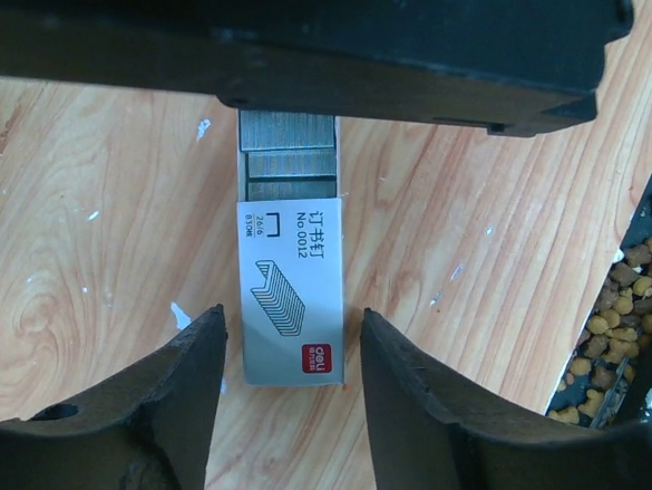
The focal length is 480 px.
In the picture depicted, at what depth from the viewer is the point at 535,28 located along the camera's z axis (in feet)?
0.158

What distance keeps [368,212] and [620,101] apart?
0.280ft

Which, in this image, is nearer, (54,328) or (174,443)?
(174,443)

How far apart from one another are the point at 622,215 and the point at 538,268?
30 millimetres

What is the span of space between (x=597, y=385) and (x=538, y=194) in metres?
0.073

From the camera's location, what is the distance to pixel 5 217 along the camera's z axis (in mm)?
156

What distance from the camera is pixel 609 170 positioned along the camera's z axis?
154mm

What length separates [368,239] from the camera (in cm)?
15.5

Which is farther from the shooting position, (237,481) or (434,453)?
(237,481)

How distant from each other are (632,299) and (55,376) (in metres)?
0.201

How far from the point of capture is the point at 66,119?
0.155m

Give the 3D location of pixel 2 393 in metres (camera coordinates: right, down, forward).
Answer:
(-0.110, 0.050, 0.157)

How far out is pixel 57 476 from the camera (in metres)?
0.044

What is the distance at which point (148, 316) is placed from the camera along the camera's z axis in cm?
15.6

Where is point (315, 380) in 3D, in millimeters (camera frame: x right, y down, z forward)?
(-3, 38, 137)

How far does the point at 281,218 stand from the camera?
136 mm

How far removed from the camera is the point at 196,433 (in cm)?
9.3

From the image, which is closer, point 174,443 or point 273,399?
point 174,443

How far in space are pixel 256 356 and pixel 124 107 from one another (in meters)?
0.092

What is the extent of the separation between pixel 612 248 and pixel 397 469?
10.4 centimetres

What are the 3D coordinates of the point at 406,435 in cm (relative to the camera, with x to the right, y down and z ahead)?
(1.5, 3.5, 9.0)
